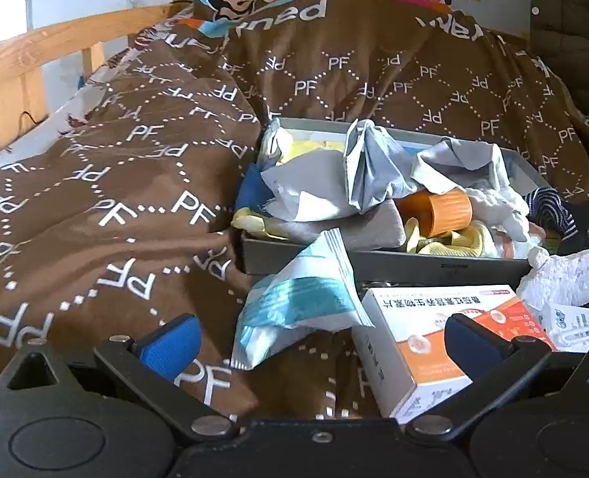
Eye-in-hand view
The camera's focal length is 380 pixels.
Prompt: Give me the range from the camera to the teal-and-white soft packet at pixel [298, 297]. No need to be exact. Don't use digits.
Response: Twenty-one centimetres

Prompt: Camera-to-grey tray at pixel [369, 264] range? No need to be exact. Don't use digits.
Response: Twenty-eight centimetres

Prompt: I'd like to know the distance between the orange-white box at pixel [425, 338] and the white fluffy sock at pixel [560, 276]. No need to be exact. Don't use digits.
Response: Seventeen centimetres

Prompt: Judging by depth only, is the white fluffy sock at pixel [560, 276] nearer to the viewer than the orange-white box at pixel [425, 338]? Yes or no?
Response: No

